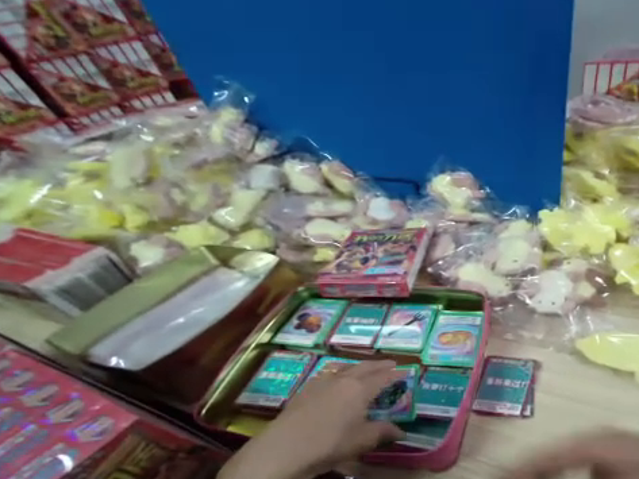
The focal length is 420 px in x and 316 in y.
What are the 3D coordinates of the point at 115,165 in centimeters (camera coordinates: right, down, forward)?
(-29.3, -14.0, 83.2)

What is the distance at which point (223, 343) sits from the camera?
546 mm

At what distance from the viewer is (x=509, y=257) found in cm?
49.0

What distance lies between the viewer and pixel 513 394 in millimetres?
364

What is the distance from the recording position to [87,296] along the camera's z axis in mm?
641

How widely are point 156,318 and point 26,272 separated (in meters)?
0.17

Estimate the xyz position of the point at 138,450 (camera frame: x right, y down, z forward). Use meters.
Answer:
(-0.104, 0.165, 0.268)

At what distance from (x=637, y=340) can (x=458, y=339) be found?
188 mm

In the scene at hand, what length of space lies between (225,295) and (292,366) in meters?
0.22

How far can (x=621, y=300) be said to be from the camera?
43.1 cm

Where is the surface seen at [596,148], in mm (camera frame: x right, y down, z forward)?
(398, -187, 579)

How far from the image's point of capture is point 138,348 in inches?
22.72

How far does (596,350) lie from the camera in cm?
35.7

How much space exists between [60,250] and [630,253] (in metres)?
0.73

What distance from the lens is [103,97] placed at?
5.374ft

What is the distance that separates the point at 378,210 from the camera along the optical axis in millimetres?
701
